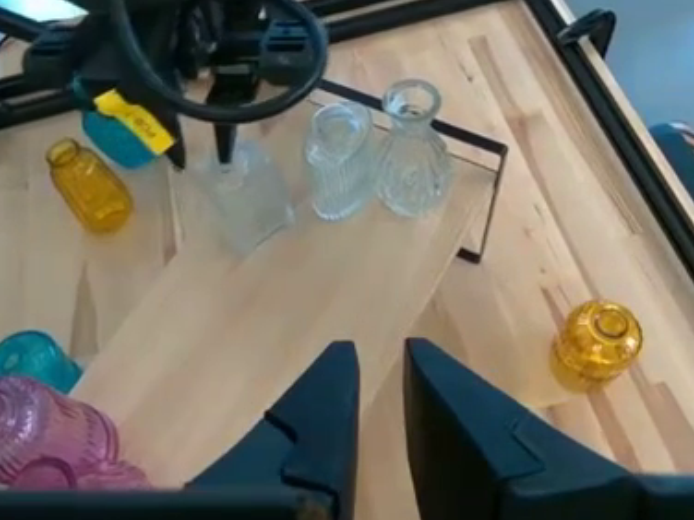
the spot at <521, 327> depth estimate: 58.2 cm.
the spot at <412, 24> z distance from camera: 79.3 cm.
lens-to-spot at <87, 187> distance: 62.3 cm.
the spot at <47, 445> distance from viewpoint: 32.2 cm.
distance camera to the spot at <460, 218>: 47.7 cm.
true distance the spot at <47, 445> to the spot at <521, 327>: 42.4 cm.
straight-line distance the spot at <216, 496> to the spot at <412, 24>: 82.9 cm.
